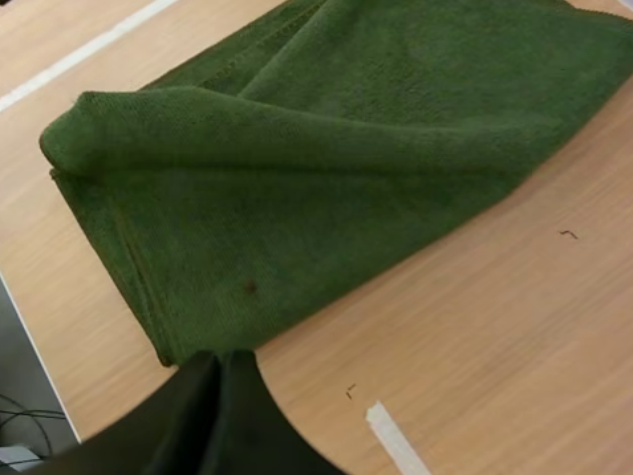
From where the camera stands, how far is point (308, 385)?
28.7 cm

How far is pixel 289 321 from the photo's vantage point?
29.0 cm

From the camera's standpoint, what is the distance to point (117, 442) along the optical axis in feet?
0.23

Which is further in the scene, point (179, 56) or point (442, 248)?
point (179, 56)

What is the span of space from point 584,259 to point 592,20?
6.18 inches

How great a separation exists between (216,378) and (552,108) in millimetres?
291

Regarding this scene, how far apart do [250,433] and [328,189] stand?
244 mm

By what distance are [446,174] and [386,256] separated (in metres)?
0.06

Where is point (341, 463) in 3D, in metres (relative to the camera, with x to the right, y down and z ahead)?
(0.013, 0.120, 0.273)

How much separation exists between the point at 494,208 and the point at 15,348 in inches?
41.22

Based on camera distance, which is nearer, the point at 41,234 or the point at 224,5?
the point at 41,234

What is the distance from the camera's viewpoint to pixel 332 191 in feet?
1.02

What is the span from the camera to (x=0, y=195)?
34.0 centimetres

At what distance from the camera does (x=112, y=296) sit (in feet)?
1.02

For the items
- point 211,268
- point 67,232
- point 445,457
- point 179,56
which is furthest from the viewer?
point 179,56

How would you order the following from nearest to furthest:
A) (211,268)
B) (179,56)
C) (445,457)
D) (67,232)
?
(445,457) < (211,268) < (67,232) < (179,56)

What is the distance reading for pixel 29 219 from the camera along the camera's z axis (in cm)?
33.2

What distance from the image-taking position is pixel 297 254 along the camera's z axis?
29.9 centimetres

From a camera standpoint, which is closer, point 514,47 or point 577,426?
point 577,426

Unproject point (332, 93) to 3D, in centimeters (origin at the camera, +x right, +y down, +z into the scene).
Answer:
(1.0, -9.4, 33.5)

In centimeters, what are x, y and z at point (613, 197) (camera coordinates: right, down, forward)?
(17.6, -2.4, 31.4)

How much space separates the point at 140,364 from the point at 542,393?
0.734 ft

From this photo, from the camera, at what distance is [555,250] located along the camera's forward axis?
306mm
